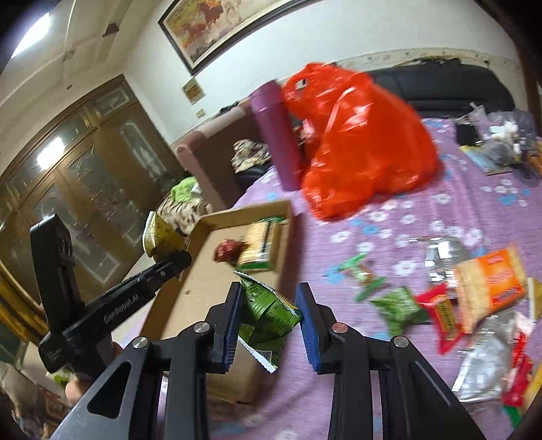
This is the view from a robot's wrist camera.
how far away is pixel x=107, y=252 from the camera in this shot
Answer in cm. It's roughly 231.7 cm from the lens.
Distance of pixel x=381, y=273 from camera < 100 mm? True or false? false
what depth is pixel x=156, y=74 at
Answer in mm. 1865 mm.
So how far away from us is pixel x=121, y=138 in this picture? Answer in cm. About 226.1 cm from the camera.
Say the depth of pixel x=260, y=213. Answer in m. I'd say 0.371 m.
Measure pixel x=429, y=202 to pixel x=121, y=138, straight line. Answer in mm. roughly 3420 mm
